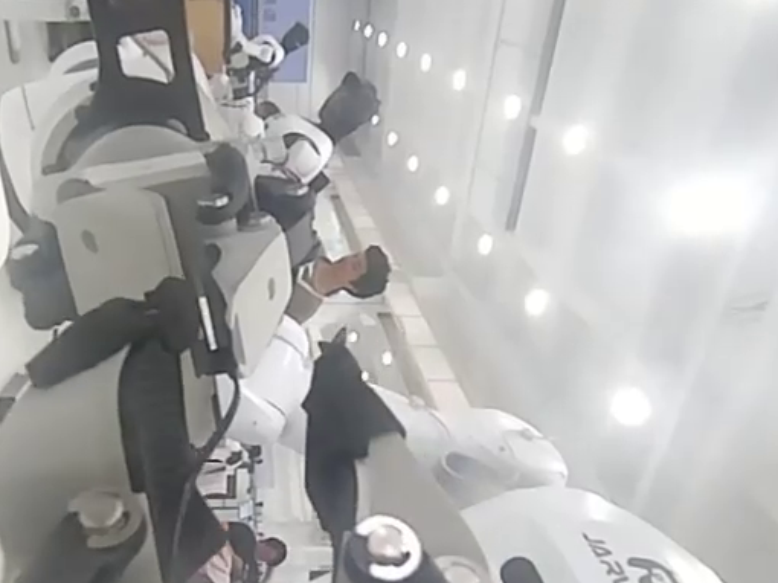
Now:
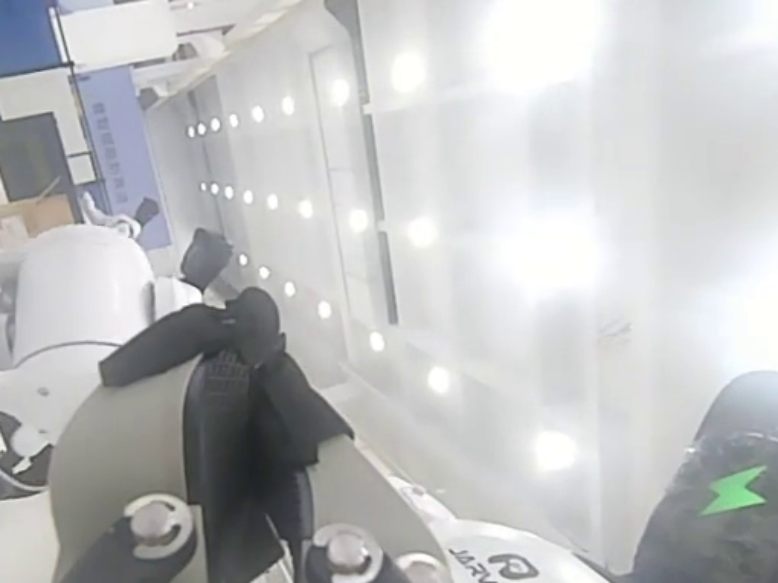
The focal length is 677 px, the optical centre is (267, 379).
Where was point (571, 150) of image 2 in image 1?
out of view
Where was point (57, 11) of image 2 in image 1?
out of view
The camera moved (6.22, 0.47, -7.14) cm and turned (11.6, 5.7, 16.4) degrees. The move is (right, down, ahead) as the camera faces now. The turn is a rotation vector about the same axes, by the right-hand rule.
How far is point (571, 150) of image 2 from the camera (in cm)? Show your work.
Match in image 1: out of view, so can't triangulate
Depth ≈ 459.7 cm
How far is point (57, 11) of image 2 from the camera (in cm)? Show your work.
Match in image 1: out of view, so can't triangulate
Depth ≈ 600.7 cm
